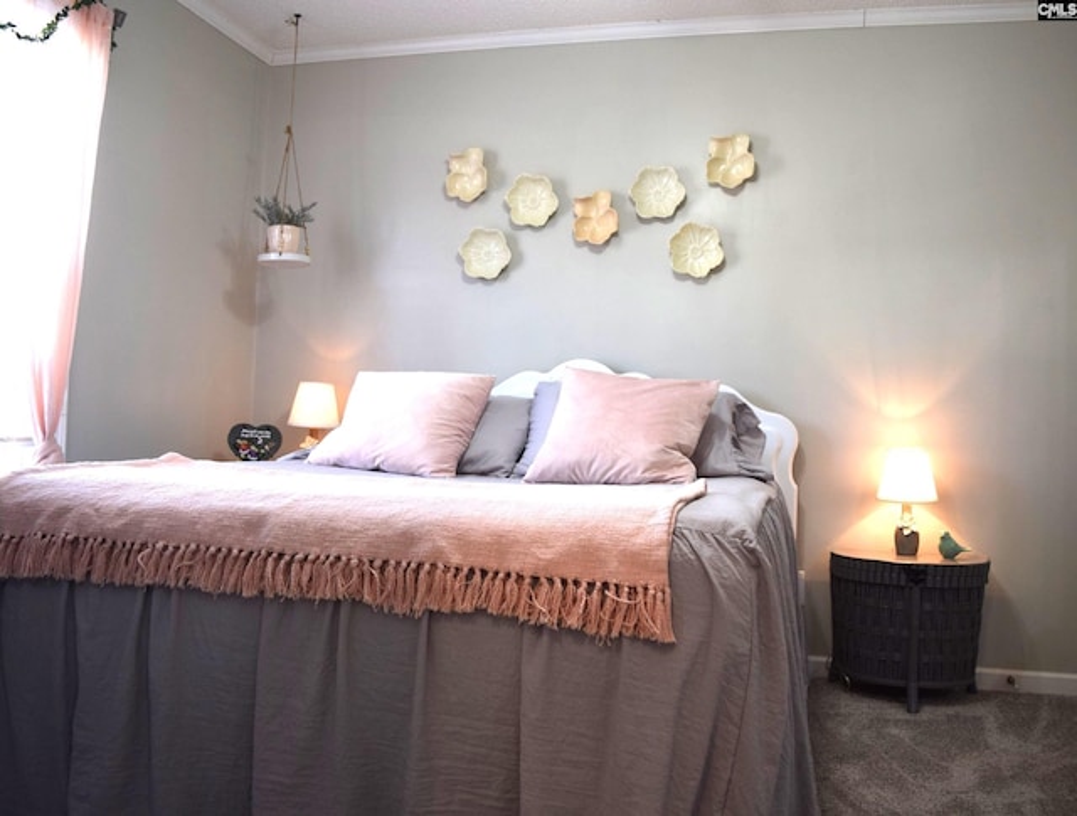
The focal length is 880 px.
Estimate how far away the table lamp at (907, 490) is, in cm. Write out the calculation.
Opposite edges: (895, 448), (916, 556)
Physical size ~ 39.7 cm
Apparent size = sqrt((916 - 895)**2 + (556 - 448)**2) = 110 px
Depth = focal length * physical size / apparent size = 880 * 39.7 / 110 = 317.6 cm
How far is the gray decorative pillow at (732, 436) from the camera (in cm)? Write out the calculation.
Opposite edges: (730, 391), (730, 477)
Physical size ~ 29.7 cm
Apparent size = 477 - 391 = 86 px
Depth = focal length * physical size / apparent size = 880 * 29.7 / 86 = 303.9 cm
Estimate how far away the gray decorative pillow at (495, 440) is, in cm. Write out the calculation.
Opposite edges: (519, 397), (481, 475)
Physical size ~ 30.8 cm
Apparent size = sqrt((519 - 481)**2 + (475 - 397)**2) = 87 px
Depth = focal length * physical size / apparent size = 880 * 30.8 / 87 = 311.5 cm
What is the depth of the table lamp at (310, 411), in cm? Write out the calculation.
Opposite edges: (310, 381), (310, 448)
Physical size ~ 28.8 cm
Apparent size = 448 - 381 = 67 px
Depth = focal length * physical size / apparent size = 880 * 28.8 / 67 = 378.3 cm
